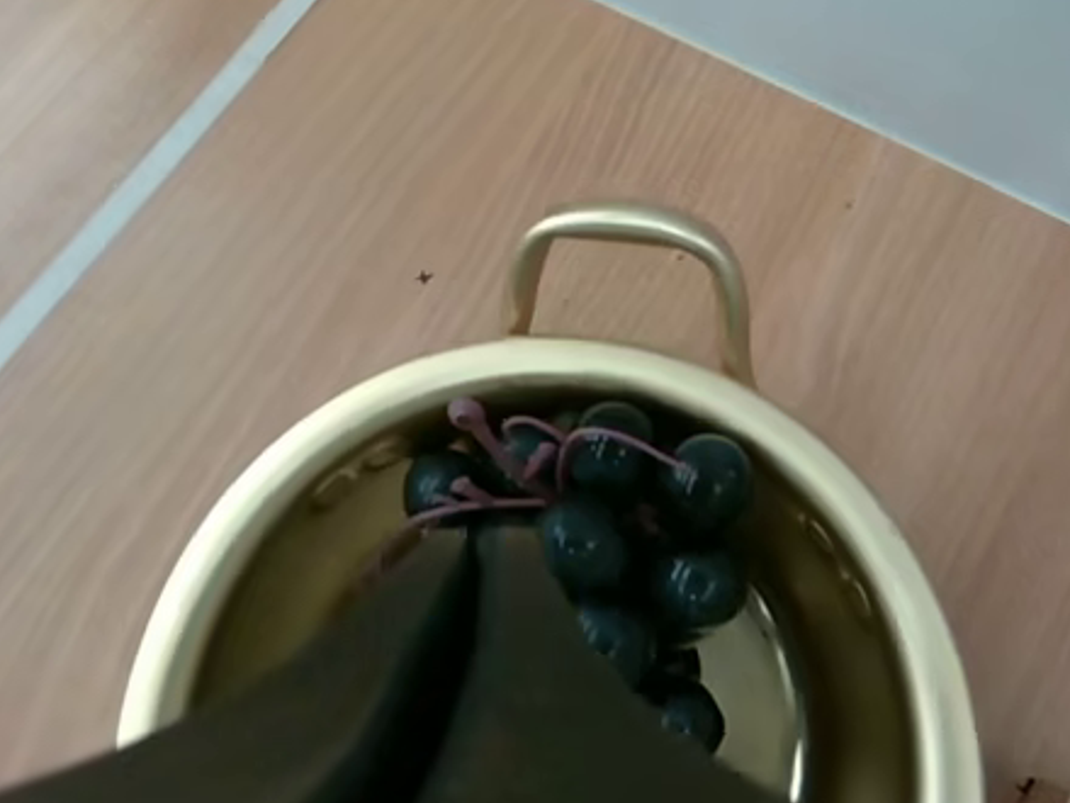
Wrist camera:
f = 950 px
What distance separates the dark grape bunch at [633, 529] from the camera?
It's about 20.0cm away.
